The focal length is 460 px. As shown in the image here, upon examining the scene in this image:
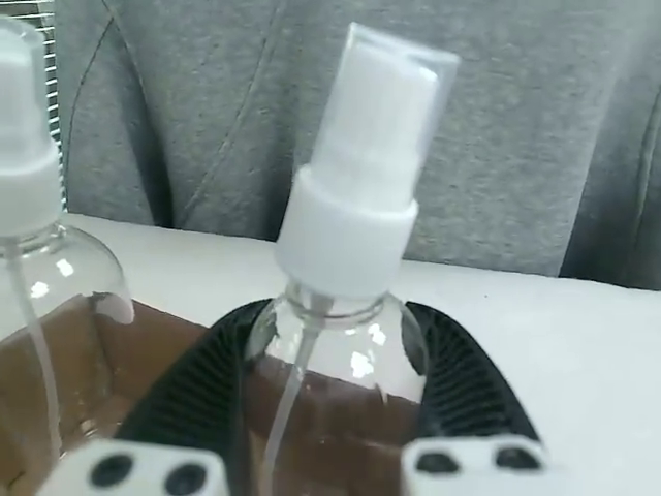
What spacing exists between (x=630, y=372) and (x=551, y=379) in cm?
5.0

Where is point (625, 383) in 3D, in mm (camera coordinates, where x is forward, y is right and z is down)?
(251, 154, 73)

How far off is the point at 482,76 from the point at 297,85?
11.5cm

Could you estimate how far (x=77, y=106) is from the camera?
35.6 cm

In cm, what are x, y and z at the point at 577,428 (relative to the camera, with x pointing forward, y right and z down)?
(22.3, 11.4, 8.6)

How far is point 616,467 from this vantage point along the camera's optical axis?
20.7 centimetres

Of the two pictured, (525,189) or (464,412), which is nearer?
(464,412)

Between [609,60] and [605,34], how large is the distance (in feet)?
0.051

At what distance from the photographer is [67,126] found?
0.361 m

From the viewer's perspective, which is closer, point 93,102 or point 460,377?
point 460,377

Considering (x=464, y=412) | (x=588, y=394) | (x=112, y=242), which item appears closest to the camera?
(x=464, y=412)

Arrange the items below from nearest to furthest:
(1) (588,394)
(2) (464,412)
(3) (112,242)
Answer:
1. (2) (464,412)
2. (1) (588,394)
3. (3) (112,242)

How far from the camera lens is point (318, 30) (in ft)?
0.924

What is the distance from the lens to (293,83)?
30.4 cm

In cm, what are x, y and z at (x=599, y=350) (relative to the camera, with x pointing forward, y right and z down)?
(27.1, 15.1, 5.9)

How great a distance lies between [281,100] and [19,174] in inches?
8.88

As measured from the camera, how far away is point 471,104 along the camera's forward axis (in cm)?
28.6

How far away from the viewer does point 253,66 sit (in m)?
0.309

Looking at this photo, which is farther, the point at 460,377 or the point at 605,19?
the point at 605,19

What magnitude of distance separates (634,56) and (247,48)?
23.5 centimetres

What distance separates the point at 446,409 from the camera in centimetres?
8.8

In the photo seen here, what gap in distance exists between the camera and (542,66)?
272 mm

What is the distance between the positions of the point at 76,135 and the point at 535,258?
35.8 centimetres
